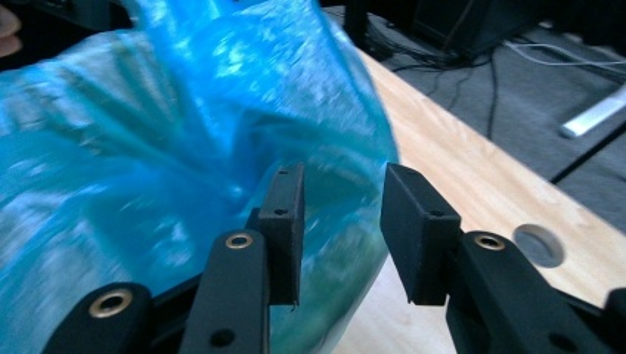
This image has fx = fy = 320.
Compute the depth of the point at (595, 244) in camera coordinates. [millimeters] Roughly 334mm.
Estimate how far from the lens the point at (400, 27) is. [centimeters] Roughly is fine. The point at (400, 27) sits about 151cm away.
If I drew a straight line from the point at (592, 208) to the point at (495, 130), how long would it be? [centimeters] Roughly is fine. Roughly 42cm.
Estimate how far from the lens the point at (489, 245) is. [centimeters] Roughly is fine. That's 7cm.
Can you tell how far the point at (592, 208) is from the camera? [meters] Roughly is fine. Its depth is about 1.07m.
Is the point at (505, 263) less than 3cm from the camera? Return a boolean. false
